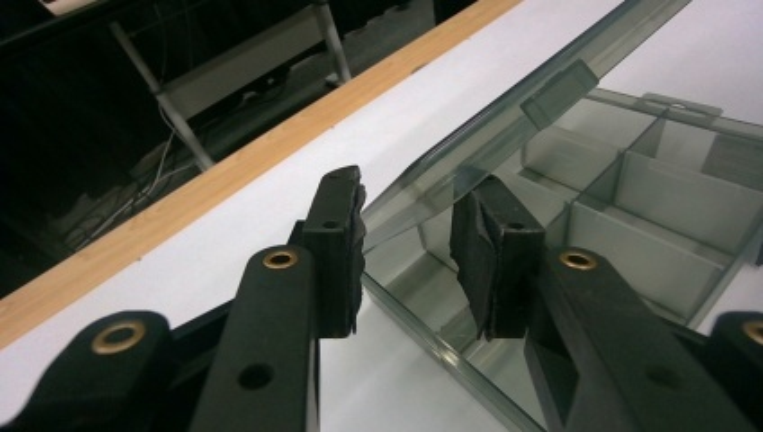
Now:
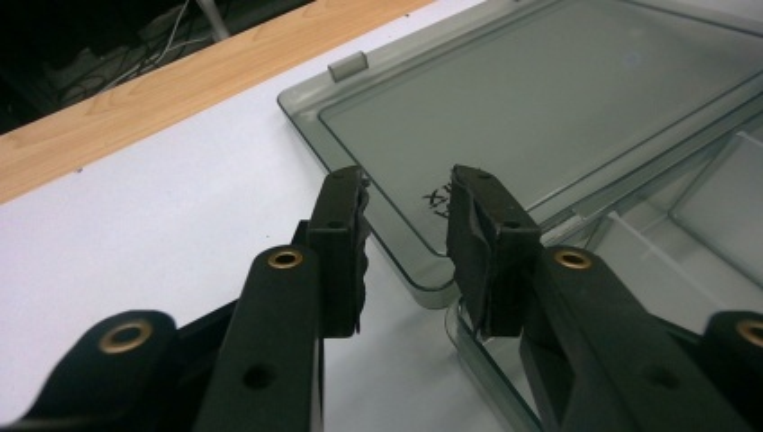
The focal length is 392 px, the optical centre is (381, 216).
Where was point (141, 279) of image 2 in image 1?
[191, 308]
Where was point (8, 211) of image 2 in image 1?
[98, 292]
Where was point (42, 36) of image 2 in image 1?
[45, 192]
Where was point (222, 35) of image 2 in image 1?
[205, 160]
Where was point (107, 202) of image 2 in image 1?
[160, 273]
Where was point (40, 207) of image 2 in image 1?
[118, 285]
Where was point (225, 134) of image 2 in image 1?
[229, 219]
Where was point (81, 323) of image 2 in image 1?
hidden
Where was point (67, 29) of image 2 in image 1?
[67, 182]
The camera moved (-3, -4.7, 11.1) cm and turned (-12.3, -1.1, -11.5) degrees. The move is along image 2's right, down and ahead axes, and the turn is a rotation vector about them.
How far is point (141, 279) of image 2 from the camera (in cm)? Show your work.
Match in image 1: (191, 308)
Lens distortion: small
Without the rotation = (191, 308) rotated by (12.3, 1.1, 11.5) degrees = (197, 185)
Parallax in y = 185 - 279 = -94 px
Pixels from centre = 185 - 216 = -31 px
Depth = (focal length * move down - pixels from centre * move ahead) / parallax = (392 * (-4.7) - (-31) * 11.1) / (-94) = (-1842.4 - (-344.1)) / (-94) = -1498.3 / (-94) = 15.9 cm
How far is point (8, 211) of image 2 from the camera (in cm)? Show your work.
Match in image 1: (98, 292)
Lens distortion: small
Without the rotation = (98, 292) rotated by (12.3, 1.1, 11.5) degrees = (109, 151)
Parallax in x = 109 - 8 = 101 px
Pixels from centre = 109 - 381 = -272 px
Depth = (focal length * move right - pixels from centre * move ahead) / parallax = (392 * (-3) - (-272) * 11.1) / 101 = (-1176 - (-3019.2)) / 101 = 1843.2 / 101 = 18.2 cm
